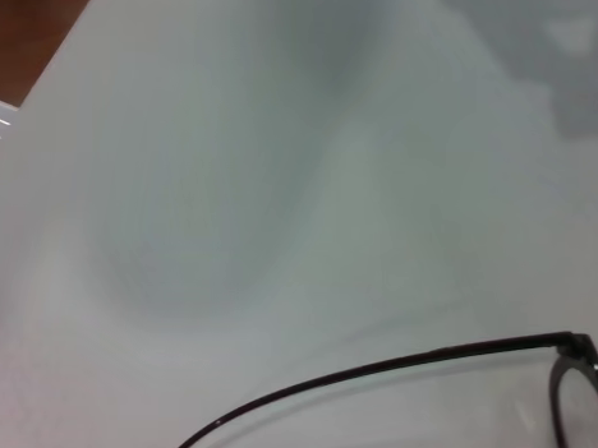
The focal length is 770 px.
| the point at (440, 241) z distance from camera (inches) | 11.9 |
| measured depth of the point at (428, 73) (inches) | 12.9 |
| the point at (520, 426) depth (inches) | 10.9 |
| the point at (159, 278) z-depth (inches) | 12.0 |
